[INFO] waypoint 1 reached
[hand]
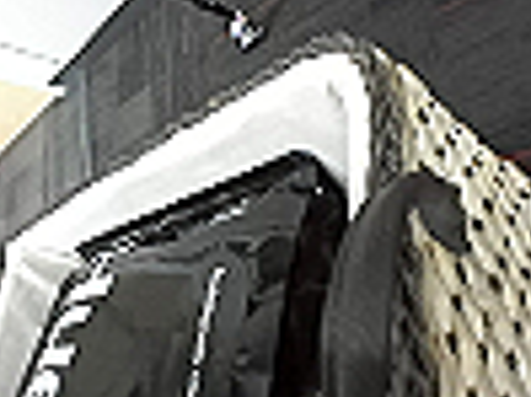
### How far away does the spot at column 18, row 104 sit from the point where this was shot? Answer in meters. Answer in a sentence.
From the viewpoint of this photo, the spot at column 18, row 104 is 2.59 m away.

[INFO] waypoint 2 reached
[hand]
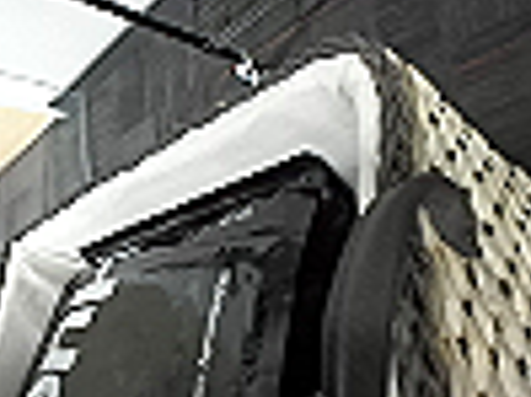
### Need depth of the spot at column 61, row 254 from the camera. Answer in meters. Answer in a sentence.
The spot at column 61, row 254 appears at a camera distance of 0.42 m.

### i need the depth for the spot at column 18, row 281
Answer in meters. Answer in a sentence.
The spot at column 18, row 281 lies at roughly 0.41 m from the camera.

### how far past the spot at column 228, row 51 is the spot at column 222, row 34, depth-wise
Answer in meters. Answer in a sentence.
With the spot at column 228, row 51 set to zero depth, the spot at column 222, row 34 sits at 0.24 m.

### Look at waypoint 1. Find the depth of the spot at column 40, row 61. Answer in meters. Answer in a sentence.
The distance between the lens and the spot at column 40, row 61 is 1.92 m.

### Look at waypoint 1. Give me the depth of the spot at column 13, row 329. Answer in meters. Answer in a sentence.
Looking through the camera, the spot at column 13, row 329 is about 0.40 m away.

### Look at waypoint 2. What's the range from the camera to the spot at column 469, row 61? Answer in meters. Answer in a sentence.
The spot at column 469, row 61 is at a depth of 0.87 m.

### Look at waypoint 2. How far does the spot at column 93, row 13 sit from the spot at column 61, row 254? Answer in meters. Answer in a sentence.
The spot at column 93, row 13 lies at a distance from the spot at column 61, row 254 of about 1.35 m.

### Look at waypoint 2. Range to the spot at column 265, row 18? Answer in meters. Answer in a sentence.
The image puts the spot at column 265, row 18 at a depth of 1.26 m.

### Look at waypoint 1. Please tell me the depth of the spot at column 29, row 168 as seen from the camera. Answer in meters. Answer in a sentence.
In camera coordinates, the spot at column 29, row 168 has a depth of 2.39 m.

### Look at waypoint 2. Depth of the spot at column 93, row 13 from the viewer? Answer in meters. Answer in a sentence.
The camera is separated from the spot at column 93, row 13 by 1.53 m.

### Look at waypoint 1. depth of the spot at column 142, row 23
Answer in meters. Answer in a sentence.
The distance between the lens and the spot at column 142, row 23 is 1.73 m.

